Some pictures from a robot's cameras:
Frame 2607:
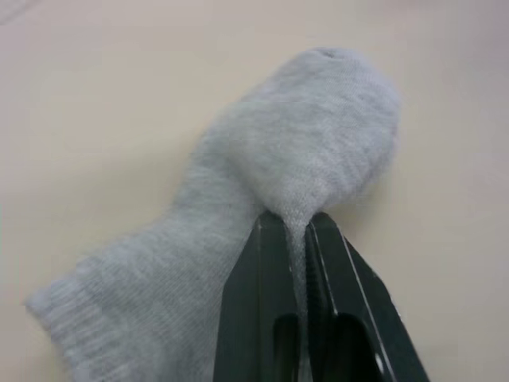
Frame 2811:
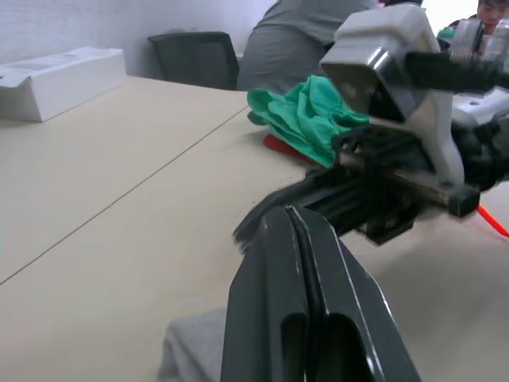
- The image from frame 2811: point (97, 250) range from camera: 23.3 cm.
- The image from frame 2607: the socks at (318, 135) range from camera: 9.6 cm.
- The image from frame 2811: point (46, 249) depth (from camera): 23.3 cm.
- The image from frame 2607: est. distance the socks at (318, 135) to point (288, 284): 5.1 cm.
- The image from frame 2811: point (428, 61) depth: 11.9 cm.
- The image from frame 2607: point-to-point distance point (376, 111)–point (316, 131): 2.6 cm.
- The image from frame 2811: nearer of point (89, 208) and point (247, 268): Point (247, 268).
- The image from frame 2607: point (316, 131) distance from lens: 9.7 cm.
